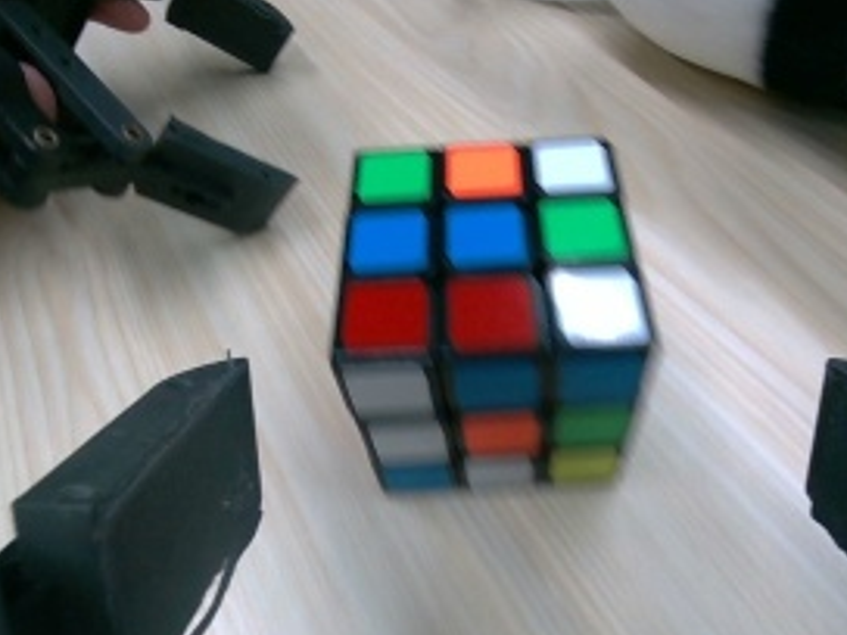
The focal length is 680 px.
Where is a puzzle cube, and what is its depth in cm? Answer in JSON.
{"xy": [493, 319], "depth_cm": 12.0}
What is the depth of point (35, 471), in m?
0.167
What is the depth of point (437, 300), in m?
0.109
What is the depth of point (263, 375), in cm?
18.2
